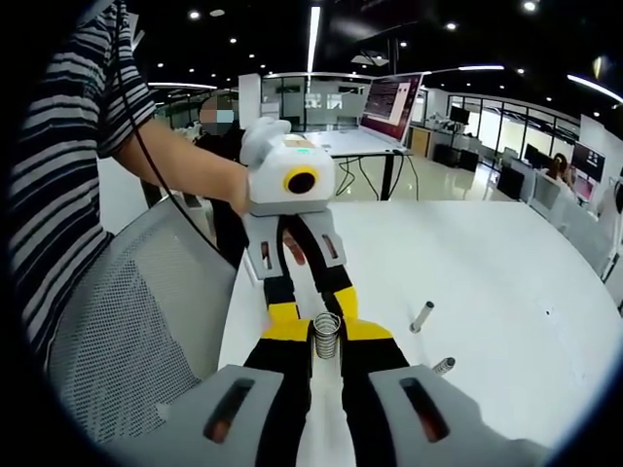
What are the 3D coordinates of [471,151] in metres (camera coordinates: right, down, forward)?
(3.733, -1.932, 3.765)

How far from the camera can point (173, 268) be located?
22.2cm

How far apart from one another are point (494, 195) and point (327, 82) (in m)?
4.84

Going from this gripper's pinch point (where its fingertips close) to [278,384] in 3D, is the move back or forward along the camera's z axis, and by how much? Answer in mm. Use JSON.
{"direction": "back", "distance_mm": 76}

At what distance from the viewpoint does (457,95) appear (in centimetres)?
389.1

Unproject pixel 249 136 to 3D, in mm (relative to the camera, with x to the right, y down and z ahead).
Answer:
(-58, -78, 154)

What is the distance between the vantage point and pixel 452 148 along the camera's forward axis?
3786 millimetres

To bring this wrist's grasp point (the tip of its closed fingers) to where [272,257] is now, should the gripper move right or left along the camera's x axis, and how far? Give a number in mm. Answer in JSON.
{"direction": "left", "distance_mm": 43}

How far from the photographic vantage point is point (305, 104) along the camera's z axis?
4728 millimetres

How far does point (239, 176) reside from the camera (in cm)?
22.4

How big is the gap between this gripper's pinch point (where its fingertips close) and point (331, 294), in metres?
0.04

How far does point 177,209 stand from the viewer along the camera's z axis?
251 millimetres

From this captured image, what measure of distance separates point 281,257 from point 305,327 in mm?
80

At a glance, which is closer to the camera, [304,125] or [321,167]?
[321,167]

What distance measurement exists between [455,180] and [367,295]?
4028mm

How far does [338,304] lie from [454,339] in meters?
0.21

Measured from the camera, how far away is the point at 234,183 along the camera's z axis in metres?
0.23

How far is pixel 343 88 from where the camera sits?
4574 millimetres

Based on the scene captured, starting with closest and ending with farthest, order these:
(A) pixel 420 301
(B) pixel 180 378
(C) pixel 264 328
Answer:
(B) pixel 180 378
(C) pixel 264 328
(A) pixel 420 301

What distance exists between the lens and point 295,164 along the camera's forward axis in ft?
0.49

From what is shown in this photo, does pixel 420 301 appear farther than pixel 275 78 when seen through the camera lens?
No

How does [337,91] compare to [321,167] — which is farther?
[337,91]

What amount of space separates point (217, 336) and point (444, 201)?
0.71 m

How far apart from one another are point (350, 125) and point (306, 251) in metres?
5.40

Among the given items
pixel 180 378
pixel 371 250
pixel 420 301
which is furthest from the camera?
pixel 371 250

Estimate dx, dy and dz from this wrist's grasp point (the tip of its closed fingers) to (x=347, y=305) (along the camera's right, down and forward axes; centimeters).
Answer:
(1.9, 0.1, 3.8)

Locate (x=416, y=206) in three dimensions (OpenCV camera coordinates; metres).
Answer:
(0.284, -0.068, 0.556)
